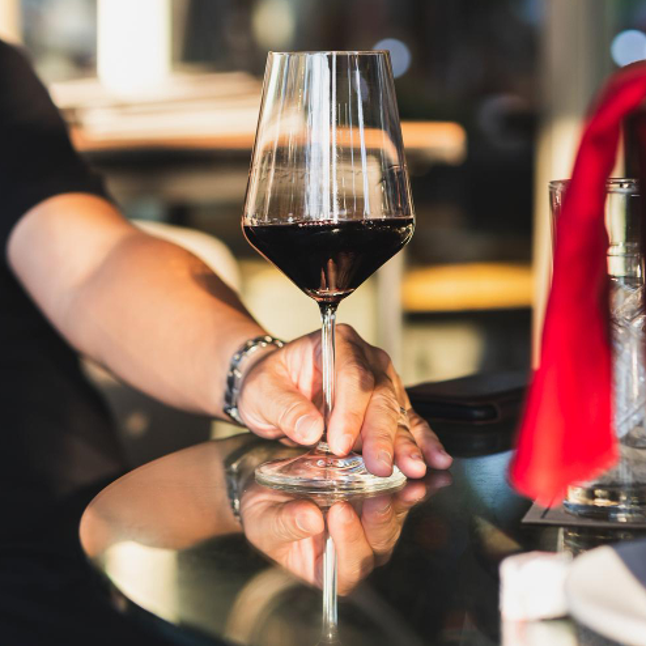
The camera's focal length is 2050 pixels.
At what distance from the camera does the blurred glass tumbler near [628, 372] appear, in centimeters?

The blurred glass tumbler near [628, 372] sits about 98.9 centimeters away.

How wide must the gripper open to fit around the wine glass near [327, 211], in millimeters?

I'd put it at 90 millimeters.

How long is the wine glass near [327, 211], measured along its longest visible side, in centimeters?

Roughly 23.8 centimeters.

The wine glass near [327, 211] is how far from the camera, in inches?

Somewhere near 44.0 inches.

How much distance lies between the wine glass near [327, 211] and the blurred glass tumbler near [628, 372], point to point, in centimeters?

Looks like 22.0 centimeters.

